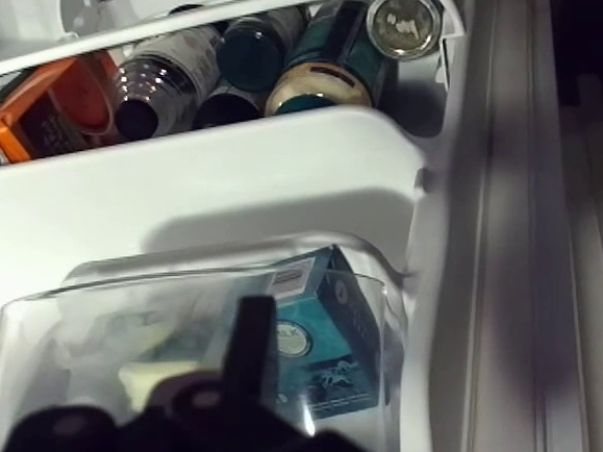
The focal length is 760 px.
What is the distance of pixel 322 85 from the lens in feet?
2.167

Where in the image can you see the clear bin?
(39,362)

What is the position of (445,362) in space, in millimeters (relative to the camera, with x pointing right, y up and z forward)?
(74, -71, 390)

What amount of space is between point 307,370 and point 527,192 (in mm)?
255

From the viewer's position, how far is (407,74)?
777 millimetres

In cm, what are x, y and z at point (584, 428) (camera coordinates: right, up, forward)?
(14.6, -10.5, 38.4)

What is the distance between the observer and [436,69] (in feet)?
2.381

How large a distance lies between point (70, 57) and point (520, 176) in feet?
1.655

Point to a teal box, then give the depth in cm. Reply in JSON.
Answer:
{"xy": [324, 340], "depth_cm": 37.6}

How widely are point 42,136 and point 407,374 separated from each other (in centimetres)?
51.3

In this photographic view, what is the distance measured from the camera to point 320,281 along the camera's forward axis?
37.0 cm

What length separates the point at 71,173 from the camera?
61.3 centimetres

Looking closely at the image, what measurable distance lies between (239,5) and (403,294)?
0.442 m

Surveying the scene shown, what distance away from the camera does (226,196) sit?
58.7 centimetres

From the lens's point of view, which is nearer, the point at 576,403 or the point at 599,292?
the point at 576,403

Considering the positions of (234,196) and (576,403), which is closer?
(576,403)

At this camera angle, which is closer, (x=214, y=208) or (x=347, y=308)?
(x=347, y=308)

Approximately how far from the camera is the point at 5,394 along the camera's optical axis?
417mm

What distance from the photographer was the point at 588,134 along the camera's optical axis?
1193mm
